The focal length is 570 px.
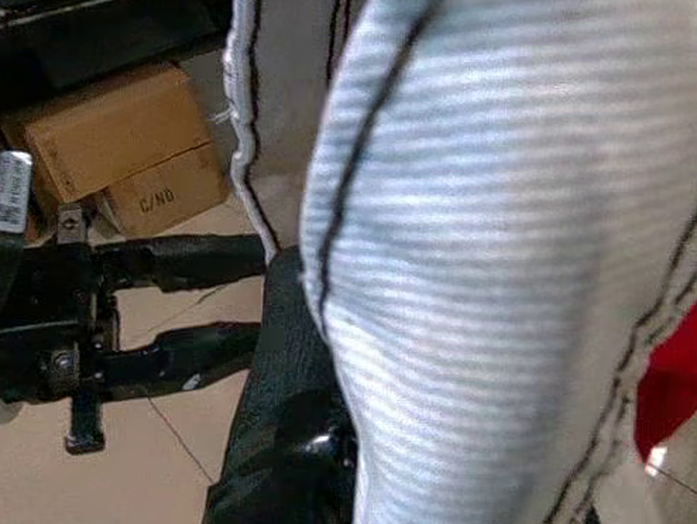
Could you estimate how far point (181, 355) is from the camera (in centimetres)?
20.0

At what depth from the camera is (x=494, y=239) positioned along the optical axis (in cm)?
5.1

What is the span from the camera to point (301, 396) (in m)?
0.07

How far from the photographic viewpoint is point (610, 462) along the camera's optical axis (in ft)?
0.23

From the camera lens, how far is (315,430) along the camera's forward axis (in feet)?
0.21

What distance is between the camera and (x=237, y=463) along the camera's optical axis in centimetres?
6.5

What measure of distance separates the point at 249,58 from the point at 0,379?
0.478 ft

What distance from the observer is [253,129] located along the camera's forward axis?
3.56 inches

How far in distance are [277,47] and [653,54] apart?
5.2cm

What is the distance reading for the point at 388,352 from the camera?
58 millimetres

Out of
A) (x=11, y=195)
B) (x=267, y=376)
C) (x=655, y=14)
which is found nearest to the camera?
(x=655, y=14)

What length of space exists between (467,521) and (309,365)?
0.077 ft

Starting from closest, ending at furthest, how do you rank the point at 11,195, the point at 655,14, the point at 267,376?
the point at 655,14
the point at 267,376
the point at 11,195

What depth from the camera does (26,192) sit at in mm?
148

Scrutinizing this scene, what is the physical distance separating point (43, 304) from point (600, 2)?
17.9 centimetres

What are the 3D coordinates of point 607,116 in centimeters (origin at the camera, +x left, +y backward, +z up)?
(-2.2, -4.8, 1.2)

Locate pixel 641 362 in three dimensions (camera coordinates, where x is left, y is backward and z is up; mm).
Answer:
(-33, -67, -11)

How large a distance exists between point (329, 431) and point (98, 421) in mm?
155

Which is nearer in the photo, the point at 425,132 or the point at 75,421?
the point at 425,132

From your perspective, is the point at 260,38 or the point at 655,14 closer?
the point at 655,14

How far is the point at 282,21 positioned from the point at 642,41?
50mm

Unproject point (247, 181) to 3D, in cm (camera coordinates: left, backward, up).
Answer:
(1.8, -10.1, 1.4)

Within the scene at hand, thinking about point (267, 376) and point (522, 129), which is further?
point (267, 376)
